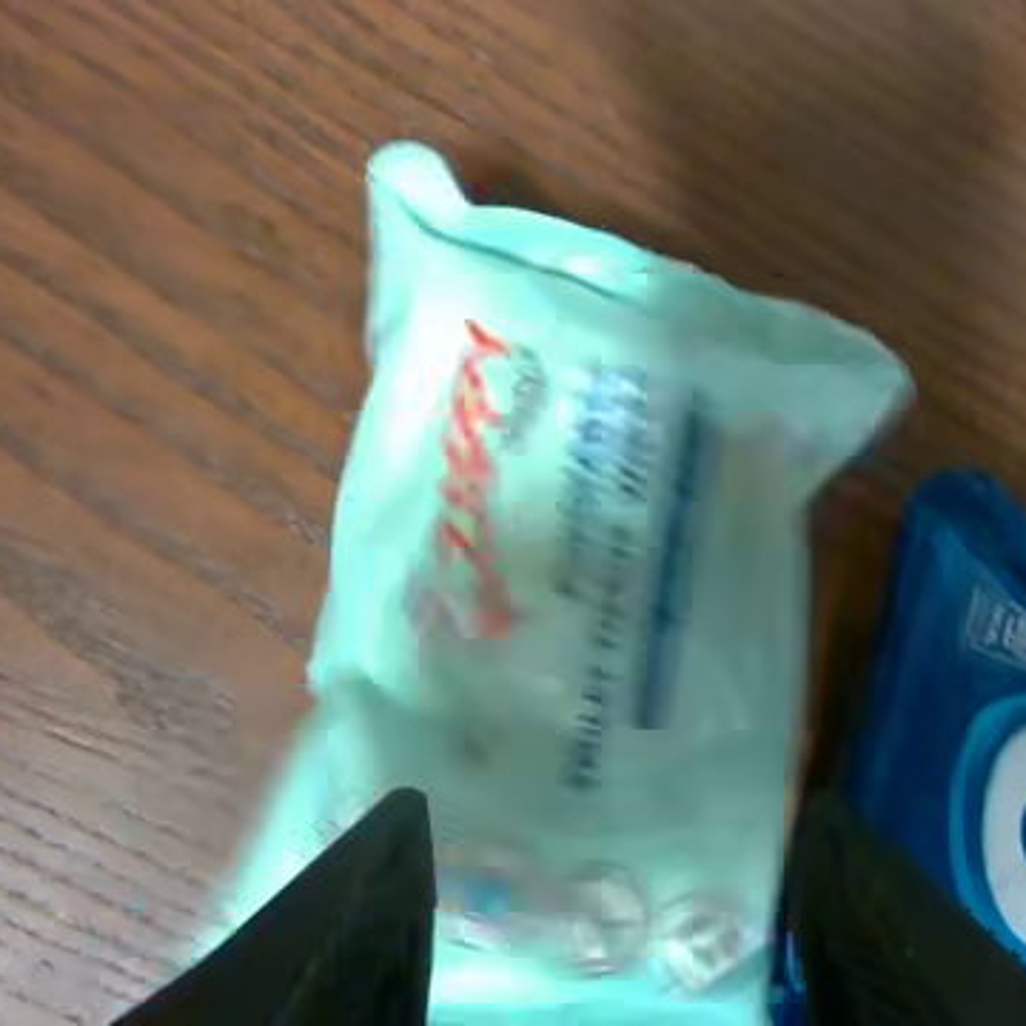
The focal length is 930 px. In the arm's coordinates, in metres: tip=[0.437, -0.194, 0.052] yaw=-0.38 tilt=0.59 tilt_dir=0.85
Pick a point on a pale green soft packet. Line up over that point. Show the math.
Pale green soft packet: pixel (560, 654)
Spot straight below the gripper: (555, 790)
Error right in the image: about 0.000 m
Error up in the image: about 0.018 m
Image right, in the arm's axes = (cos(yaw), sin(yaw)) = (cos(-0.38), sin(-0.38)) = (0.929, -0.371)
Image up, in the arm's axes = (-sin(yaw), cos(yaw)) = (0.371, 0.929)
Move = error right * image right + error up * image up = 0.000 * (0.929, -0.371) + 0.018 * (0.371, 0.929) = (0.007, 0.017) m
New position = tip + move = (0.437, -0.194) + (0.007, 0.017) = (0.444, -0.177) m
Length of the move = sqrt(0.007^2 + 0.017^2) = 0.018 m
Lined up already (within 0.02 m)? 0.018 < 0.02, so yes
